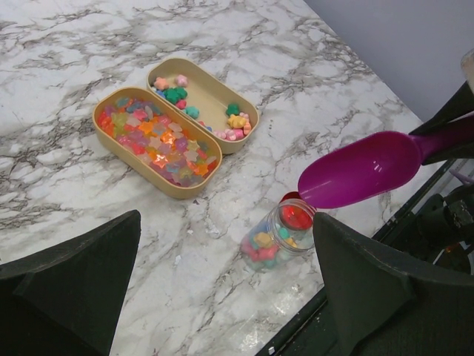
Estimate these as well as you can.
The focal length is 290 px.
[INFO] the jar horizontal side vs hand: Right
[INFO] tool tip to the jar along axis: 84 mm
[INFO] the scoop lateral offset from jaws: 145 mm right
[INFO] the fuller tan tray at pixel x=170, y=189 offset from the fingertips along pointing direction: 165 mm
[INFO] the fuller tan tray at pixel x=170, y=189 lateral displacement relative to the gripper: 87 mm left
[INFO] the scoop forward distance from tips along the gripper's pointing direction: 119 mm
